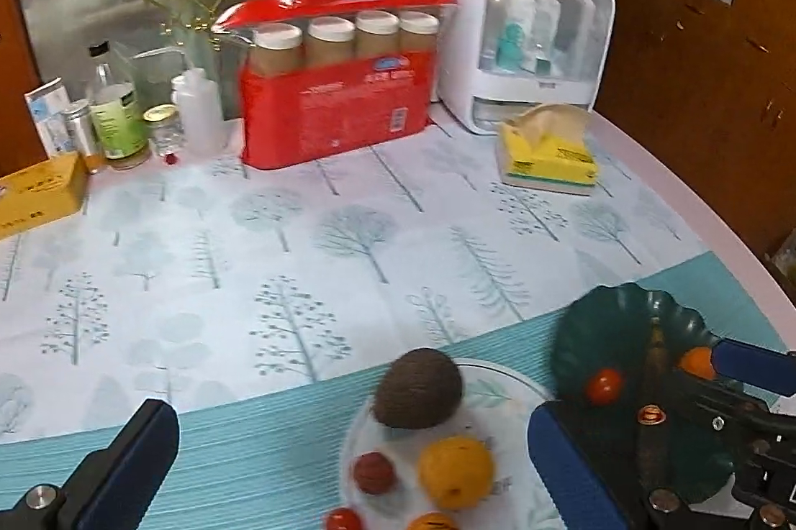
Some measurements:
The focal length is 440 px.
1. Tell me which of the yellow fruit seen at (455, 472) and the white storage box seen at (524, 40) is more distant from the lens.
The white storage box is further away.
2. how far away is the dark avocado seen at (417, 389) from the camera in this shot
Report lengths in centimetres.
Around 30.2 cm.
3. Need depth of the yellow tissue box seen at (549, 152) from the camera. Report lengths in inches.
Somewhere near 20.4 in.
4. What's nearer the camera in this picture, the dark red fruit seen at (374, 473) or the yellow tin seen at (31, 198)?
The dark red fruit, it seems.
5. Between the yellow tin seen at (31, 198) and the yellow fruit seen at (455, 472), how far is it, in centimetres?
Close to 59.3 cm.
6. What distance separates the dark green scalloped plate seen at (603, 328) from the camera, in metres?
That's 0.383 m.
